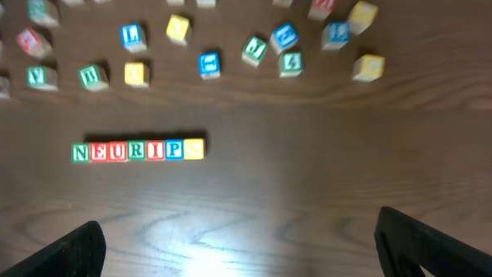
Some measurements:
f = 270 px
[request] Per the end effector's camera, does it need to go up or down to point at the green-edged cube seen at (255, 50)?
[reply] Up.
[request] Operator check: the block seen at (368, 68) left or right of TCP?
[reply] Right.
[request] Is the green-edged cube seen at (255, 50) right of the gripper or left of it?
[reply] Right.
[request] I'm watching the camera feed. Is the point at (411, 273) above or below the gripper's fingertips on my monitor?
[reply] Below.
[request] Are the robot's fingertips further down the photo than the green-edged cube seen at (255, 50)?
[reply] Yes.
